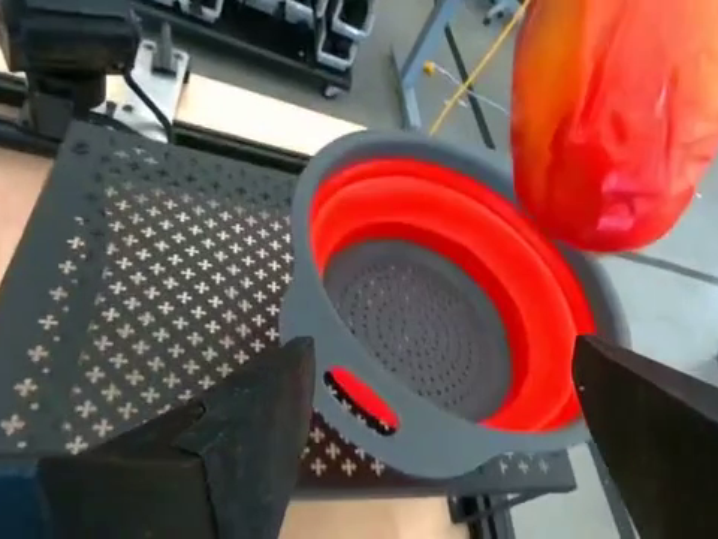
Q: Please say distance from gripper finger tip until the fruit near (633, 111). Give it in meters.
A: Right now, the fruit near (633, 111) is 0.087m from the gripper tips.
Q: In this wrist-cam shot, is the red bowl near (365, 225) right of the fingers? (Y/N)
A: N
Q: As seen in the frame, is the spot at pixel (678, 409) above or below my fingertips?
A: The spot at pixel (678, 409) appears below the fingertips in the frame.
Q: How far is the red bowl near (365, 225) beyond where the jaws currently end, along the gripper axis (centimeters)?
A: In the pointing direction, the distance still to close between the jaws and the red bowl near (365, 225) is 20.7cm.
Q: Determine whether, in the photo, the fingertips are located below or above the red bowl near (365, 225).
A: The fingertips appear below the red bowl near (365, 225) in the photo.
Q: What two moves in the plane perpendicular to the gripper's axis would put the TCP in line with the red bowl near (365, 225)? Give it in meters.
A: Aligning the claw with the red bowl near (365, 225) in the gripper's frame takes 0.031m to the left and 0.026m down.
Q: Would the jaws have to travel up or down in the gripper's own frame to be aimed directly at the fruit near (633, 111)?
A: For pointing at the fruit near (633, 111), the required vertical shift in the end effector's frame is up.
